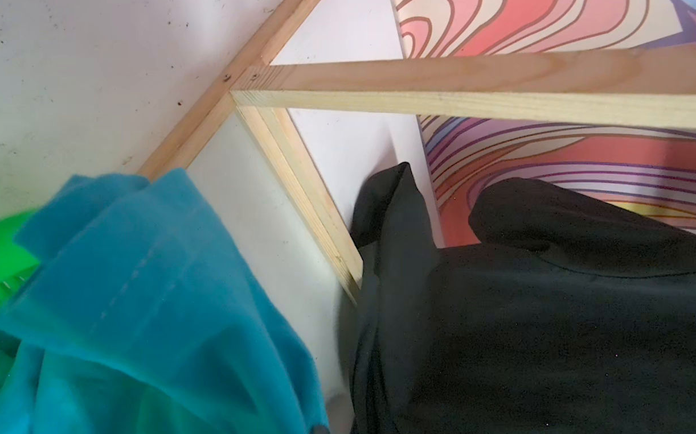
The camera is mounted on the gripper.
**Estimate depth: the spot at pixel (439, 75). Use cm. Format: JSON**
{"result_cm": 18}

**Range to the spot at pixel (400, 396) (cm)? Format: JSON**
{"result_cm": 39}

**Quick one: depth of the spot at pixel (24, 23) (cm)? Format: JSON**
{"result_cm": 17}

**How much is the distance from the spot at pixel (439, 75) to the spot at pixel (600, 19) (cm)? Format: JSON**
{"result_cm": 34}

